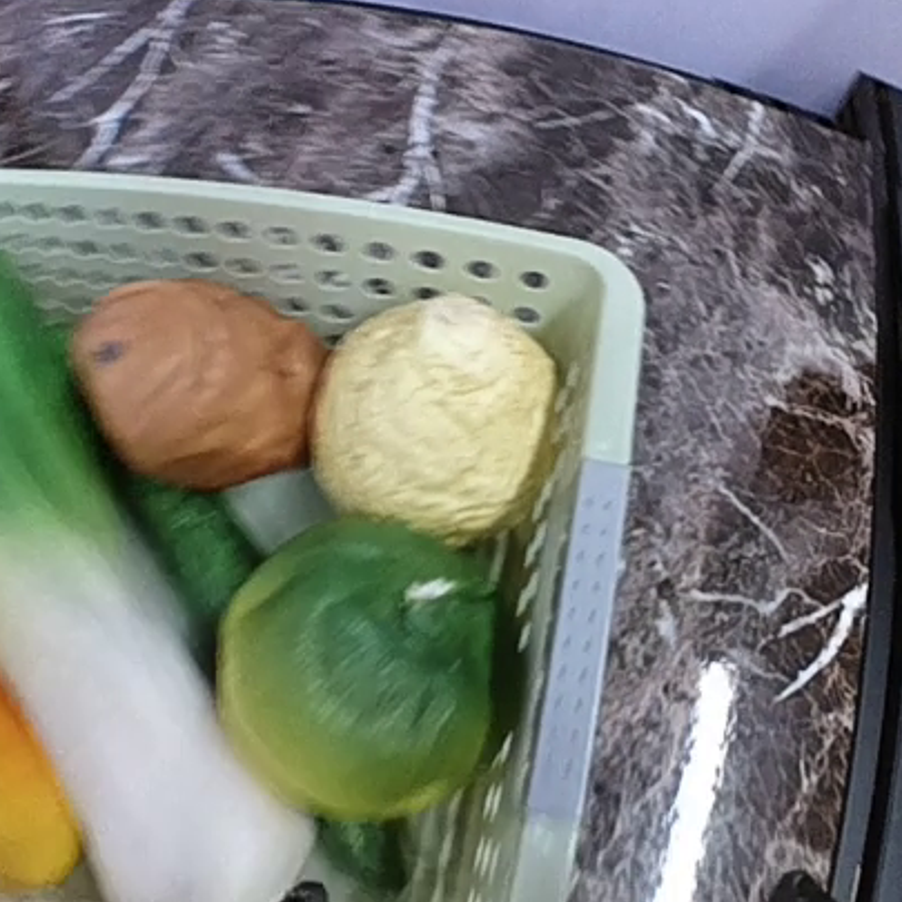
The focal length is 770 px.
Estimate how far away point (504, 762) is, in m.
0.17
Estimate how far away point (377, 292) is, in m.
0.21
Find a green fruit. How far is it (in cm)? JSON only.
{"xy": [359, 633], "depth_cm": 15.6}
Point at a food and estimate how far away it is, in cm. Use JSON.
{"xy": [437, 393], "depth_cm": 18.0}
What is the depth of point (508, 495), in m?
0.19
